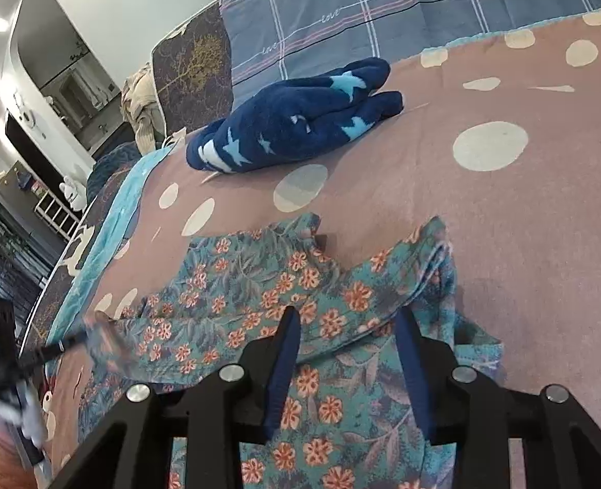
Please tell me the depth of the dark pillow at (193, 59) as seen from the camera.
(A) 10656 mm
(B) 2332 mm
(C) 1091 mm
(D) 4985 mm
(C)
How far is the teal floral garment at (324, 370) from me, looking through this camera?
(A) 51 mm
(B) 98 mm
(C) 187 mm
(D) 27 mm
(C)
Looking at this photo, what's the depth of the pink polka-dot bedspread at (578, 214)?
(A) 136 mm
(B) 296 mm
(A)
